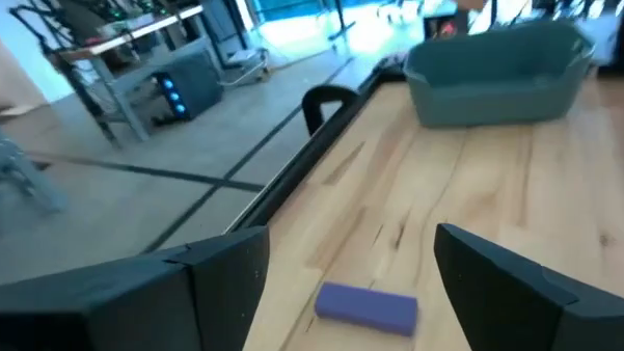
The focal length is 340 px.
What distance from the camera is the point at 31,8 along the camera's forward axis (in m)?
2.930

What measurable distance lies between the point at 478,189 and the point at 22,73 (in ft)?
17.432

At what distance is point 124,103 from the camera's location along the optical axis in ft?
9.813

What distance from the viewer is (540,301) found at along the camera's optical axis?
60mm

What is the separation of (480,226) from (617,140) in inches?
7.42

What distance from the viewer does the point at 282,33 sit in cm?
470.1

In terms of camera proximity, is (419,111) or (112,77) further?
(112,77)

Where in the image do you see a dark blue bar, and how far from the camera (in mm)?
(368,305), 247 mm

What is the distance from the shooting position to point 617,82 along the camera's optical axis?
421 millimetres

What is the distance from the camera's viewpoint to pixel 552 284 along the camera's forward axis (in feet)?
0.210

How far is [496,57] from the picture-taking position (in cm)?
47.2

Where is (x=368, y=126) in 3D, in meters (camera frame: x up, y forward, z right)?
(0.073, 0.502, 0.084)

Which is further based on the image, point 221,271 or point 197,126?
point 197,126

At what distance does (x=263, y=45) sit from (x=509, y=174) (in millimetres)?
4445

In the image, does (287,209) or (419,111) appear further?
(419,111)

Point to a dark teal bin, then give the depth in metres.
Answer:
(499,69), 0.478 metres

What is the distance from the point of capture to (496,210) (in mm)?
305

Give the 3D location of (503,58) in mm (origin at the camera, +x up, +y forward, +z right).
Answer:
(165, 469, 270)

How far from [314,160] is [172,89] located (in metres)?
3.083
